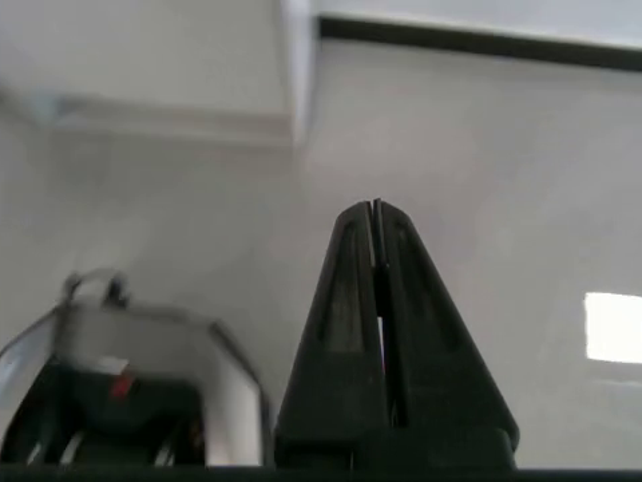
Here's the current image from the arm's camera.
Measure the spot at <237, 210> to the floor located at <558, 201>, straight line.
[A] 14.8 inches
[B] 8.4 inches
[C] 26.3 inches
C

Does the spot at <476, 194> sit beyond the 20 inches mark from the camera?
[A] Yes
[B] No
A

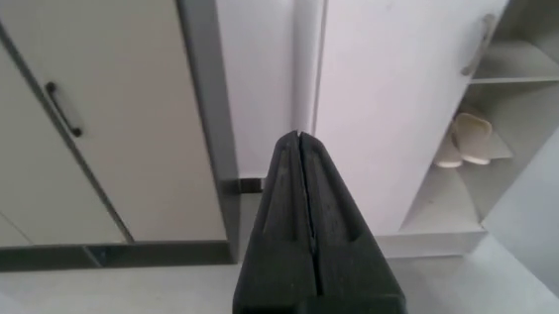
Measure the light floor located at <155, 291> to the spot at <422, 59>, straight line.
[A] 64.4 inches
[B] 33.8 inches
B

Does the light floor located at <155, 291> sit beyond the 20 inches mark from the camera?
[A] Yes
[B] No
A

